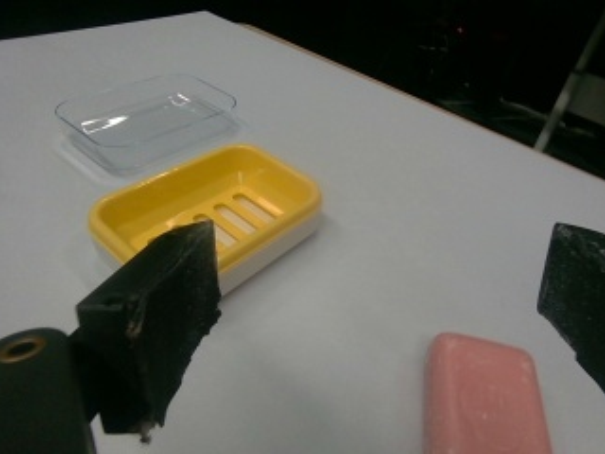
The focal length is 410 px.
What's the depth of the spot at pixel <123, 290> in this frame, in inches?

approx. 3in

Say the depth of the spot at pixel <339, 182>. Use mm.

approx. 352mm

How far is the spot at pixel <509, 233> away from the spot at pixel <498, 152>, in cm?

approx. 13cm

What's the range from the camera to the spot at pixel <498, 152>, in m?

approx. 0.41m

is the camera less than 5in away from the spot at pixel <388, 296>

no

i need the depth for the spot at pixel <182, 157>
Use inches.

approx. 14in

